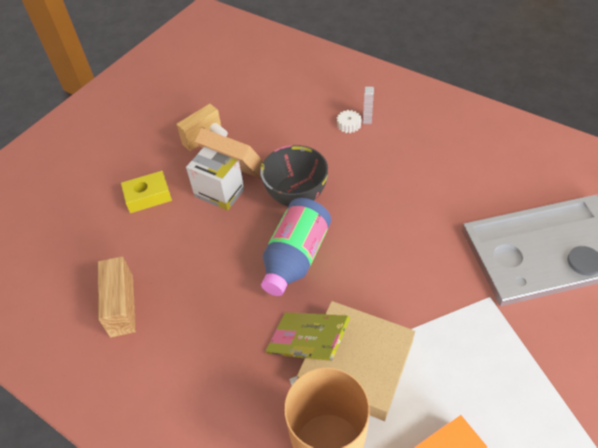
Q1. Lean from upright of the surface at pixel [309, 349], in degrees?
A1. 59°

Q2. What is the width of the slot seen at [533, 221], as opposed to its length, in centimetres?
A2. 2.9 cm

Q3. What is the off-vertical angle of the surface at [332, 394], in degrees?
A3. 2°

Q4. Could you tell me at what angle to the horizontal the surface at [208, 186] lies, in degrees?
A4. 90°

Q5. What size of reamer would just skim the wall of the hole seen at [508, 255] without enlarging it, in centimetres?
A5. 3.8 cm

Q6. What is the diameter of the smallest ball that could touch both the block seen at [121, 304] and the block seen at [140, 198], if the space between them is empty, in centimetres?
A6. 11.4 cm

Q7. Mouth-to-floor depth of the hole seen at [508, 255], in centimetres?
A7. 0.7 cm

